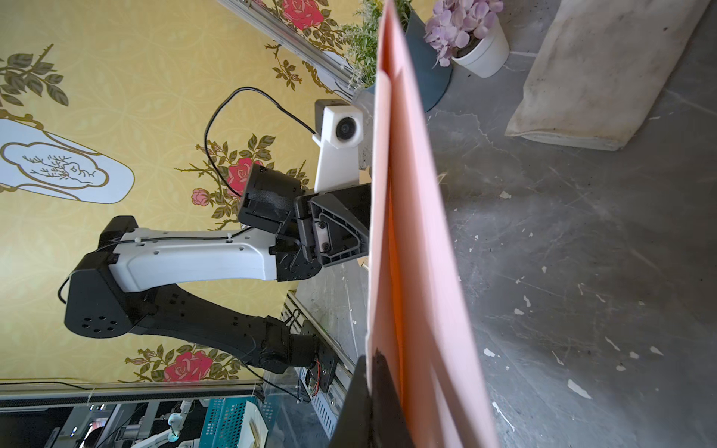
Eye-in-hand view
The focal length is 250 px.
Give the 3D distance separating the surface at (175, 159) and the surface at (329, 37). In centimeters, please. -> 54.0 cm.
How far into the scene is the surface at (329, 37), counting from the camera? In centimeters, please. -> 74.6 cm.
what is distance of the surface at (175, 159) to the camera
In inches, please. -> 26.0 in.
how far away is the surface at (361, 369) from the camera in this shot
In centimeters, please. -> 8.4 cm.
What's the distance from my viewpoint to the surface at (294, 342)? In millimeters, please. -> 534 mm.
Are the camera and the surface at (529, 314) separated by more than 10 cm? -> Yes.
